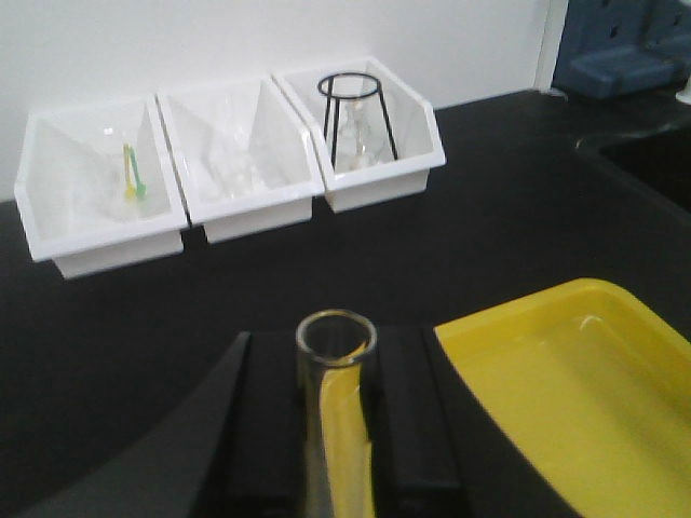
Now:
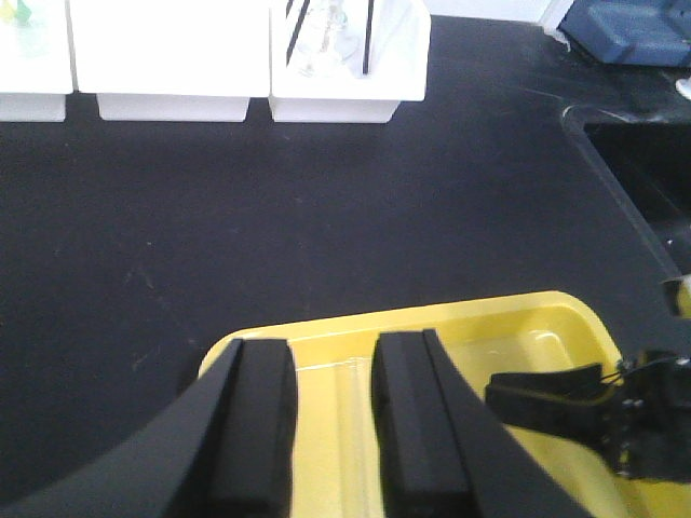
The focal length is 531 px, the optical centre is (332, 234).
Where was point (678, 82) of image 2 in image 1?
[677, 94]
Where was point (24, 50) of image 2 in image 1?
[148, 211]
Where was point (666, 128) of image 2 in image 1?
[679, 132]
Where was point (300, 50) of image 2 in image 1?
[341, 157]
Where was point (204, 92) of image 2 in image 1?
[277, 200]
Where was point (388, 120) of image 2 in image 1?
[424, 189]
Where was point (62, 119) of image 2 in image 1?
[181, 250]
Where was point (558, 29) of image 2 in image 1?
[552, 87]
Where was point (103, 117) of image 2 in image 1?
[210, 241]
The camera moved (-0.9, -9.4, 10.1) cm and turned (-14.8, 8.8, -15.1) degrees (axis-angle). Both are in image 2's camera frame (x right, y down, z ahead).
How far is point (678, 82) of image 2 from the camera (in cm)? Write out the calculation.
In image 1: (677, 94)
Lens distortion: small
Corrected for the turn = (677, 94) rotated by (14.8, -8.8, 15.1) degrees = (634, 44)
Parallax in x = 634 − 678 = -44 px
Pixels from centre = 634 − 332 = 302 px
Depth = (focal length × move right − pixels from centre × move ahead) / parallax = (531 × (-0.9) − 302 × 10.1) / (-44) = (-477.9 − 3050.2) / (-44) = -3528.1 / (-44) = 80.2 cm
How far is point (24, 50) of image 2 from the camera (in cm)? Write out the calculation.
In image 1: (148, 211)
Lens distortion: small
Corrected for the turn = (148, 211) rotated by (14.8, -8.8, 15.1) degrees = (70, -3)
Parallax in y = -3 − 50 = -53 px
Pixels from centre = -3 − 234 = -237 px
Depth = (focal length × move down − pixels from centre × move ahead) / parallax = (531 × (-9.4) − (-237) × 10.1) / (-53) = (-4991.4 − (-2393.7)) / (-53) = -2597.7 / (-53) = 49.0 cm
